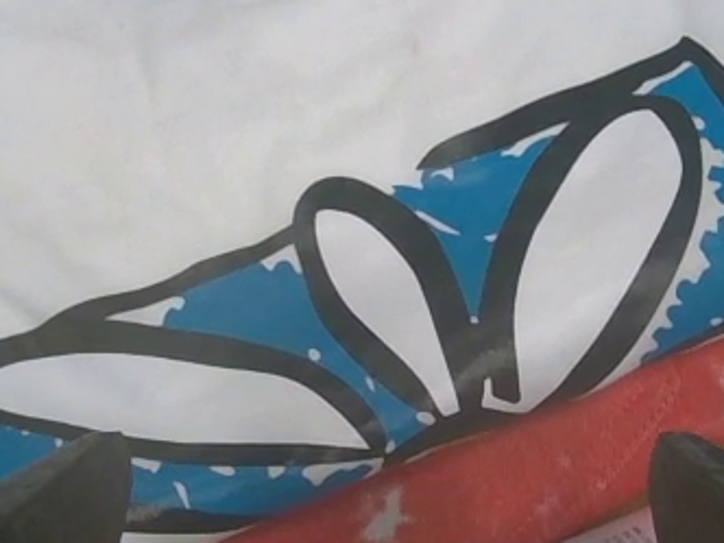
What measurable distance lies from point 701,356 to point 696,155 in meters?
0.046

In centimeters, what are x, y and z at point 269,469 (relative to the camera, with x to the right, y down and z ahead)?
(-1.9, 4.1, 19.3)

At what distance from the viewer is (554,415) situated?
215 mm

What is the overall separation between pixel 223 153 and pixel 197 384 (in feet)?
0.188

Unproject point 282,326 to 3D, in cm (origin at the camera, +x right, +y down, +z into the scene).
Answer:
(-1.7, 1.2, 21.0)

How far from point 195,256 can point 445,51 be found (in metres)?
0.078

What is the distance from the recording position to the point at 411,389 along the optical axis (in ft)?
0.644

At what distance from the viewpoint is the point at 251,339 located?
0.209 meters

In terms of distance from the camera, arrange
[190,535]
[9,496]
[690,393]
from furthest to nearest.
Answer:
[690,393], [190,535], [9,496]

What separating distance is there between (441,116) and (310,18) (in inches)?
1.63

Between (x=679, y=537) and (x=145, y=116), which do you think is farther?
(x=145, y=116)

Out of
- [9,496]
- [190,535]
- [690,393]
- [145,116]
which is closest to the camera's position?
[9,496]

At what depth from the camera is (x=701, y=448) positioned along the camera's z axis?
0.421ft

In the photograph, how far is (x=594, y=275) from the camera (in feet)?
0.662

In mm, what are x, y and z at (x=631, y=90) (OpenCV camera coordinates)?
(64, -43, 225)

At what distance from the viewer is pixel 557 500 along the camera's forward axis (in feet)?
0.691

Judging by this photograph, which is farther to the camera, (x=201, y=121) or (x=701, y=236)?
(x=201, y=121)

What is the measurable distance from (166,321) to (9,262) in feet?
0.140

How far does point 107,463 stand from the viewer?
0.461ft

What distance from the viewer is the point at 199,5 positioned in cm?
24.1

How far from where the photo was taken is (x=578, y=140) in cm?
22.0

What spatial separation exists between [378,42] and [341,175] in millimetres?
36

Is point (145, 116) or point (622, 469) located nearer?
point (622, 469)
